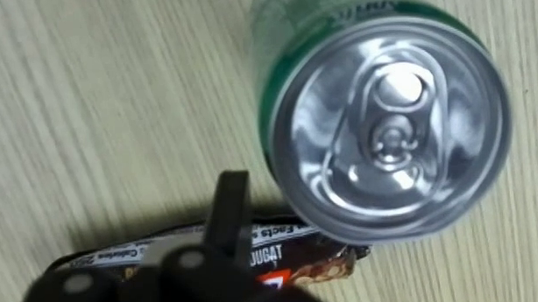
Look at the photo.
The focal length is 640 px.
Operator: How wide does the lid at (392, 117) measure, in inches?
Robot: ~2.1 in.
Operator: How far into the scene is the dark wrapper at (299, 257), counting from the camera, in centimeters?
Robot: ~25.0 cm.
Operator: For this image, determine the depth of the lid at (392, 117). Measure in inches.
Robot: ~5.4 in.
